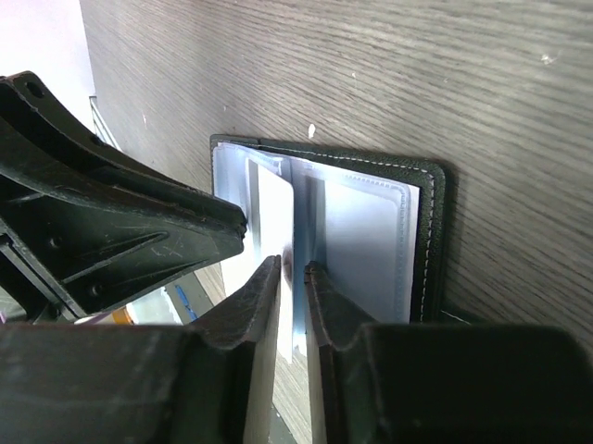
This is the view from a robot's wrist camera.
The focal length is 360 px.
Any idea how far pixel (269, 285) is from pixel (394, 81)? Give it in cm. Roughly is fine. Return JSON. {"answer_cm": 7}
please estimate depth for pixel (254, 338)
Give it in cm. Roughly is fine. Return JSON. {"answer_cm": 7}
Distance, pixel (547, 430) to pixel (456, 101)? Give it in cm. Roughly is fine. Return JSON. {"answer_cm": 8}
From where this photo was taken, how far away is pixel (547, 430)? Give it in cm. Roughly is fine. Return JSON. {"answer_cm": 3}
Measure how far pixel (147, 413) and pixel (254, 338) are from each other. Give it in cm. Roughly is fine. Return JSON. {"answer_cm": 4}
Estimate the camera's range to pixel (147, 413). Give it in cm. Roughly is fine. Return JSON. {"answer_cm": 3}
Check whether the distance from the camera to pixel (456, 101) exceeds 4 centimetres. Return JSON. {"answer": true}
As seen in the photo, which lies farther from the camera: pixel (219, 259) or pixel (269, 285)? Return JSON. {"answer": "pixel (219, 259)"}
